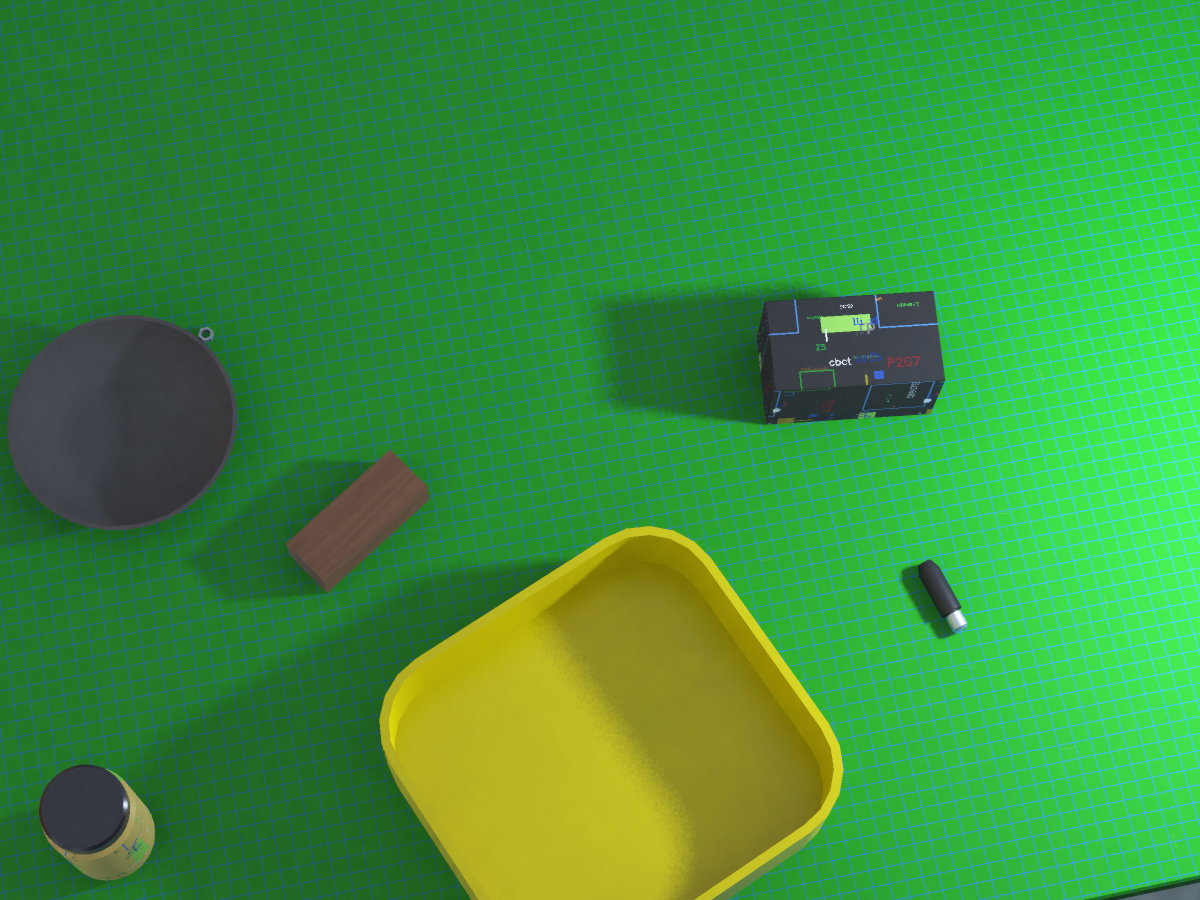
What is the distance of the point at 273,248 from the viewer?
176.5 cm

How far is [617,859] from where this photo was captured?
1.62 m

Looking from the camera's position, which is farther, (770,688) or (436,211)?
(436,211)

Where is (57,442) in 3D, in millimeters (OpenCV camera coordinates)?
(-382, -5, 1705)

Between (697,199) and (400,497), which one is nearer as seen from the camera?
(400,497)

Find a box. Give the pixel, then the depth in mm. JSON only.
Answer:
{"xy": [850, 357], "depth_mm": 1671}

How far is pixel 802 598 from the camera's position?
5.536ft

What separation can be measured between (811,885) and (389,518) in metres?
0.38

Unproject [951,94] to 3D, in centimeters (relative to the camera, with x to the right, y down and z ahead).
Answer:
(26.3, -26.6, 181.7)

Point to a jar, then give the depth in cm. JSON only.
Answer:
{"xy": [96, 822], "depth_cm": 152.0}

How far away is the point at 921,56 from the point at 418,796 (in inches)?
26.91

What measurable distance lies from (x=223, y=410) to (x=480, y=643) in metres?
0.25

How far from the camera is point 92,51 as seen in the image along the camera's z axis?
181.4cm

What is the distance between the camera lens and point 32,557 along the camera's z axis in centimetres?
168.5

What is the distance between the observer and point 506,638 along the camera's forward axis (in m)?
1.67

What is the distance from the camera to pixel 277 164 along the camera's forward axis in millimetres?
1787

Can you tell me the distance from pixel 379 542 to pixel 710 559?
23.6cm

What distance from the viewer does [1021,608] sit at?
1689 mm
